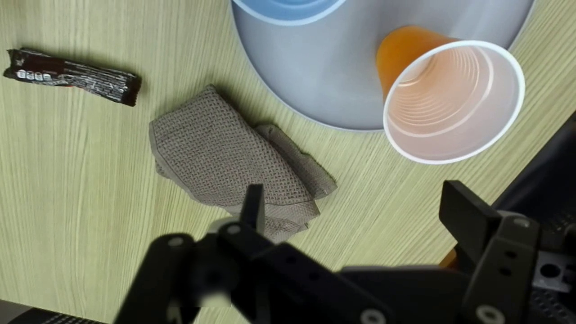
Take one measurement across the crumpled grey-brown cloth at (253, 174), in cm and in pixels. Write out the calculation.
Actual span ≈ 20.3 cm
Edge pixels: (160, 115), (317, 216)
Span in pixels = √((317 − 160)² + (216 − 115)²) = 187 px
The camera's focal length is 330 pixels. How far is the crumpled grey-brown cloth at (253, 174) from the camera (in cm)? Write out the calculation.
Depth = focal length × actual span / span in pixels = 330 × 20.3 / 187 = 35.8 cm
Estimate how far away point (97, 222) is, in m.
0.471
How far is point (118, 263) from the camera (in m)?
0.518
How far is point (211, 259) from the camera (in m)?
0.103
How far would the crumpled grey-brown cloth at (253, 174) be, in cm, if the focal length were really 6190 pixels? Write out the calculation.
Depth = focal length × actual span / span in pixels = 6190 × 20.3 / 187 = 672.0 cm
